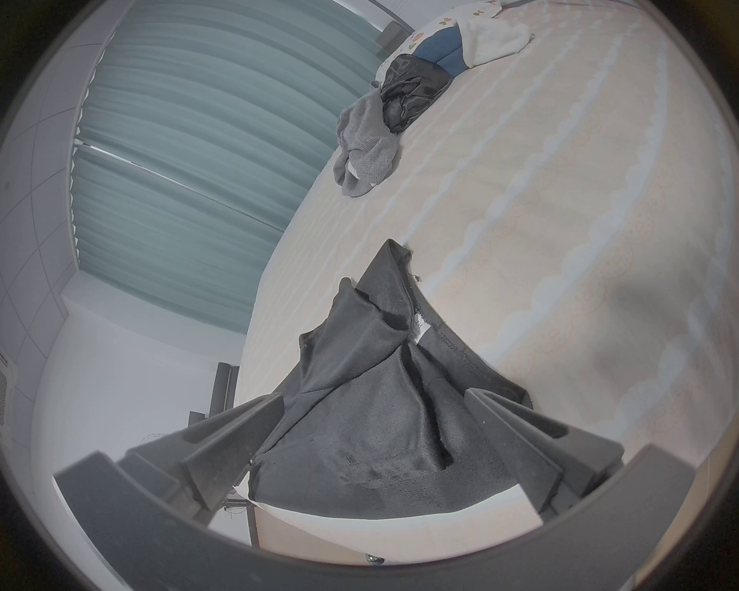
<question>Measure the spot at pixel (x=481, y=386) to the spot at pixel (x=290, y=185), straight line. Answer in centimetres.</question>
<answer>164.8 cm</answer>
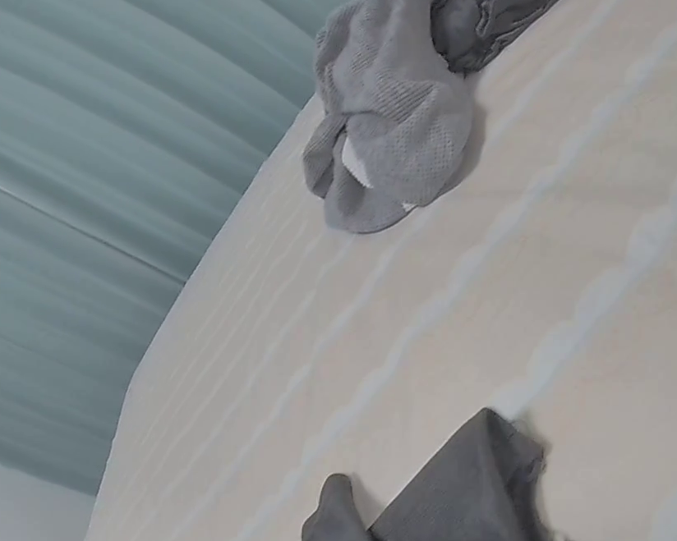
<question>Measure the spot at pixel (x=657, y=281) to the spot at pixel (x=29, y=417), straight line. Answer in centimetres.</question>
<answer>247.6 cm</answer>
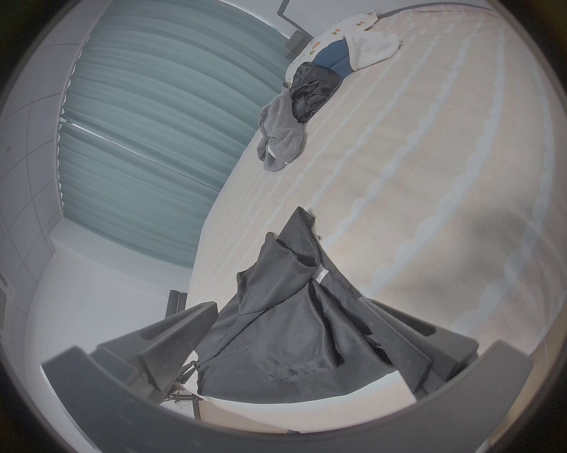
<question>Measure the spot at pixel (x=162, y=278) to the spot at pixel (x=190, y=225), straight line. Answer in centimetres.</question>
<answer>107.4 cm</answer>
